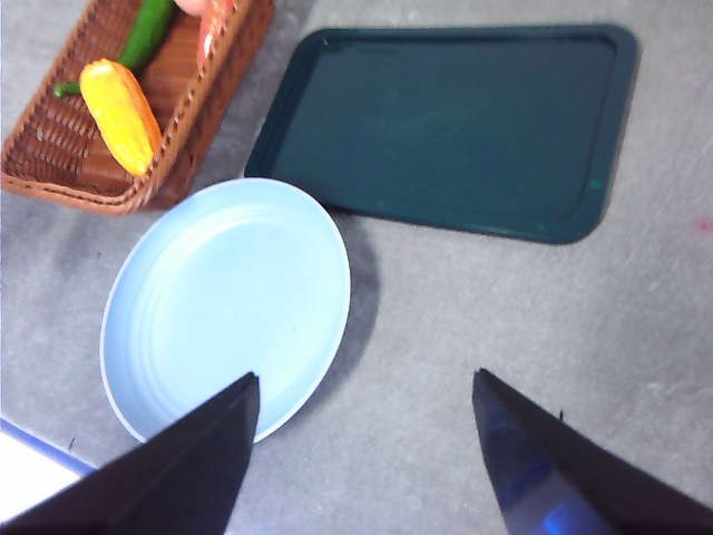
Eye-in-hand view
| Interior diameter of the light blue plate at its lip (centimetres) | 18.4 cm |
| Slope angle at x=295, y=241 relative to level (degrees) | 1° |
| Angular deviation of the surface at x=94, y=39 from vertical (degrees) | 19° |
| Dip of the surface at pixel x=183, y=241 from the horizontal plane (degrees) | 57° |
